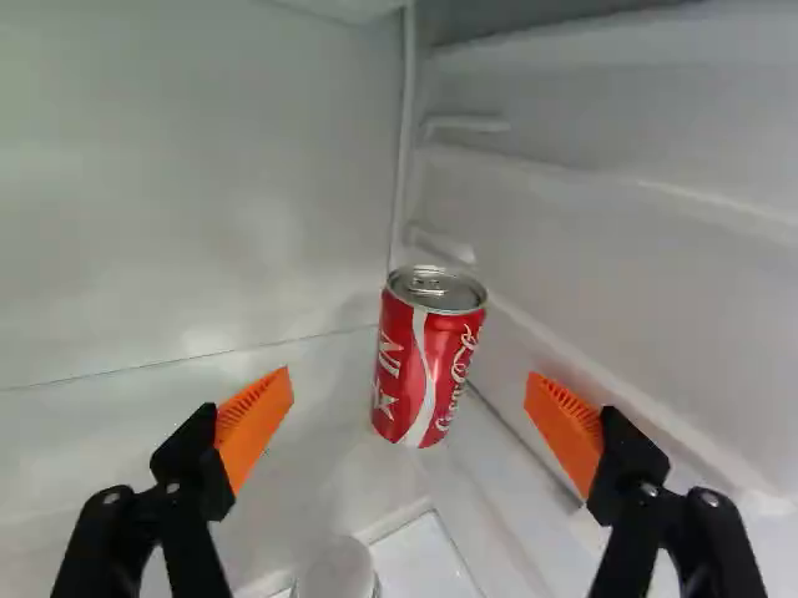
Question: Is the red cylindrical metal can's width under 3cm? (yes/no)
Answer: No

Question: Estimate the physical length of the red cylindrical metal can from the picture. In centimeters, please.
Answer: Best guess, 10.7cm.

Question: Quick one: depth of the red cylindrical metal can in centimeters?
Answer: Roughly 14.9cm from the viewpoint.

